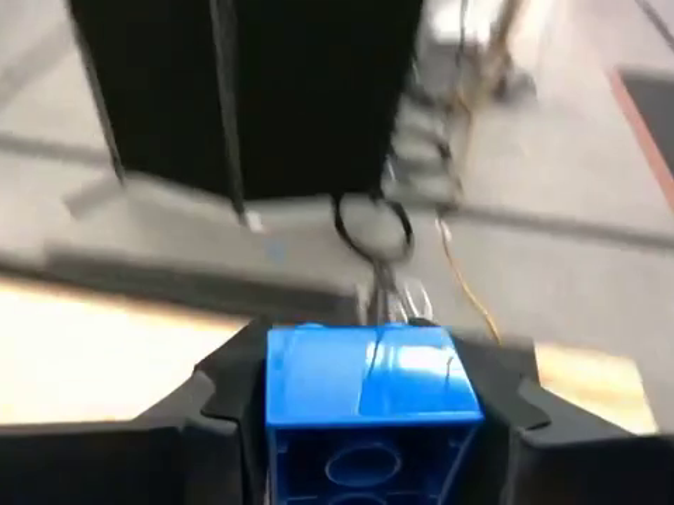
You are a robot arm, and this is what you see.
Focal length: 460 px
Need depth of the point at column 142, row 407 from the camera.
A. 1.51 m
B. 0.76 m
C. 0.38 m
C
Looking at this photo, is the point at column 426, row 247 or the point at column 79, row 129 farther from where the picture was taken?
A. the point at column 426, row 247
B. the point at column 79, row 129
B
How far off is the point at column 596, row 46 from whoever took this picture?
A. 2.93 m
B. 5.80 m
A
